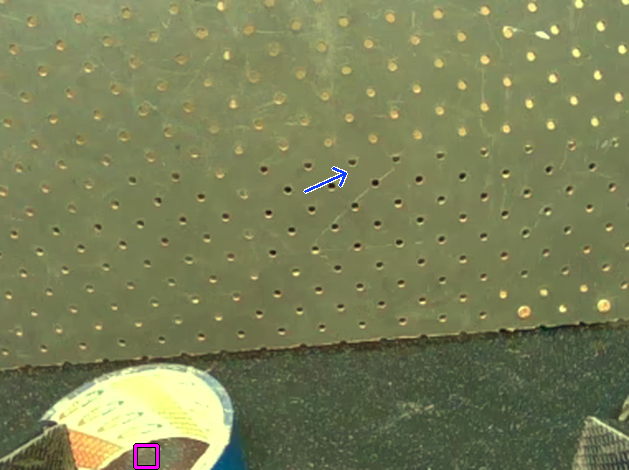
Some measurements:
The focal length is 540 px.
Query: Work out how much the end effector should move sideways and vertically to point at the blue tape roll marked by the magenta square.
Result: Left: 9.8 centimeters, down: 15.3 centimeters
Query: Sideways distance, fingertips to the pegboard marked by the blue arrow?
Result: Right: 0.7 centimeters
